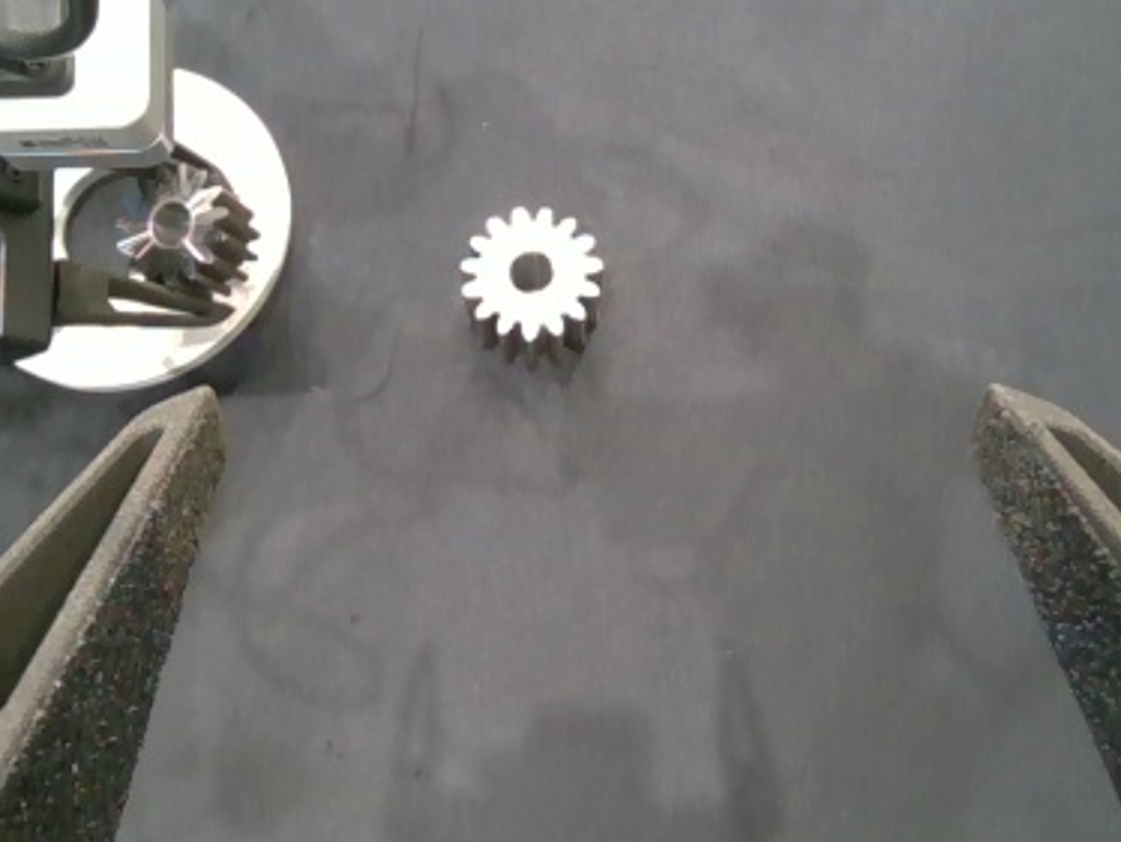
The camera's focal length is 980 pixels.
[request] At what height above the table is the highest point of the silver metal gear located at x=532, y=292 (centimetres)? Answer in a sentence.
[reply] It reaches 3.2 cm.
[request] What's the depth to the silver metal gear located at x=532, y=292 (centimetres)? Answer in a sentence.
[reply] The camera is 35.9 cm from the silver metal gear located at x=532, y=292.
